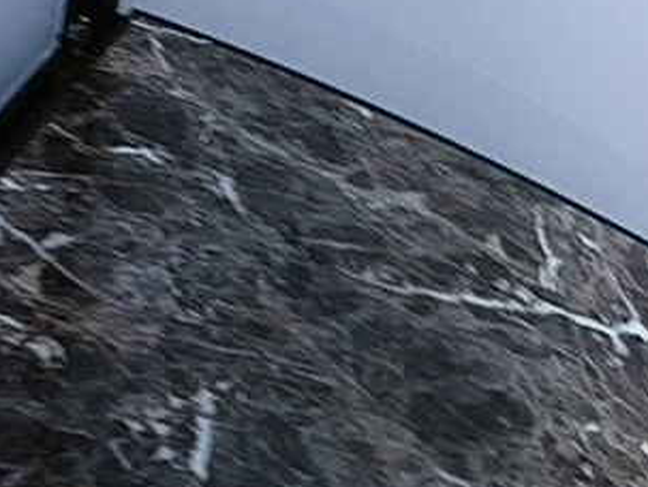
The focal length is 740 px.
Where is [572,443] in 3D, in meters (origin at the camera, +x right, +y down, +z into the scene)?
(0.123, 0.097, 0.338)

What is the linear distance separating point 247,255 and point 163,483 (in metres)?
0.12

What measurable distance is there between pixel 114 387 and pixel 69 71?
0.21m

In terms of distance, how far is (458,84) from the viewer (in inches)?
18.24

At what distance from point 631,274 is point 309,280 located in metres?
0.23

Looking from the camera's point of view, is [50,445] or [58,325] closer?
[50,445]

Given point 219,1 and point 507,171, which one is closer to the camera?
point 219,1

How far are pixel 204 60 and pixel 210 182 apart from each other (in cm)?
10.4

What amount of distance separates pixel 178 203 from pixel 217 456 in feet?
0.43

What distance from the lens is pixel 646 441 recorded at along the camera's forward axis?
0.36 metres

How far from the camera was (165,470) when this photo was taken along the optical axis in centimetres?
26.2

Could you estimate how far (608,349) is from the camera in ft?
1.29

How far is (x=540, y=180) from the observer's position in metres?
0.49

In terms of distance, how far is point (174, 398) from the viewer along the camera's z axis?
0.28 metres

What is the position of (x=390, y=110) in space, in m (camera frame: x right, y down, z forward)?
(0.043, -0.090, 0.487)

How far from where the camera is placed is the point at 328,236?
37.2 cm

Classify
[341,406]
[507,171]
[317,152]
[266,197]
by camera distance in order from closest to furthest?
[341,406]
[266,197]
[317,152]
[507,171]

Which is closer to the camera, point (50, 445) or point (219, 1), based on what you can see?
point (50, 445)

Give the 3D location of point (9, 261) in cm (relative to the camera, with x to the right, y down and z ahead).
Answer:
(-13.6, 0.5, 29.8)

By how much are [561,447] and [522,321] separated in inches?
2.95

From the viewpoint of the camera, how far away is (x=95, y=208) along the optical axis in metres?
0.33

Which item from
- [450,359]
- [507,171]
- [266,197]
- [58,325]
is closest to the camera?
[58,325]

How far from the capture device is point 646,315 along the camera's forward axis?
0.43m
